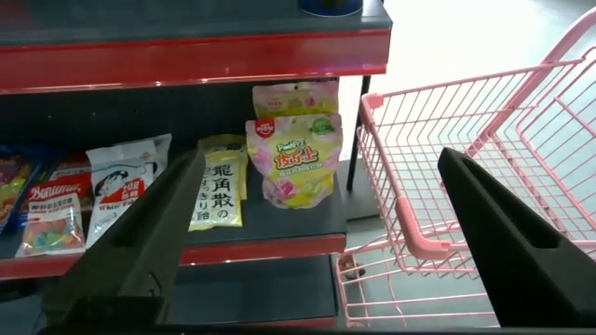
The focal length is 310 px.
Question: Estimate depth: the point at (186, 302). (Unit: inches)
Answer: The point at (186, 302) appears at a camera distance of 34.6 inches.

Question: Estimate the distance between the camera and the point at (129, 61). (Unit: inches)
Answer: From the viewpoint of this photo, the point at (129, 61) is 10.8 inches away.

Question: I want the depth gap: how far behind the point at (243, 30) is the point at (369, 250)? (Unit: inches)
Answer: Seen from the camera, the point at (369, 250) lies further off than the point at (243, 30) by about 28.1 inches.

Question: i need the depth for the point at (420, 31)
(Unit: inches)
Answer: The point at (420, 31) appears at a camera distance of 85.1 inches.

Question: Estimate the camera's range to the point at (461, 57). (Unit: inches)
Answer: Looking through the camera, the point at (461, 57) is about 76.9 inches away.

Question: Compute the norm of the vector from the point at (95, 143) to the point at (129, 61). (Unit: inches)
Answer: The straight-line distance between the point at (95, 143) and the point at (129, 61) is 23.0 inches.

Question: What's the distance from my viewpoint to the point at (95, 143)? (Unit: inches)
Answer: The z-distance from the camera to the point at (95, 143) is 29.4 inches.

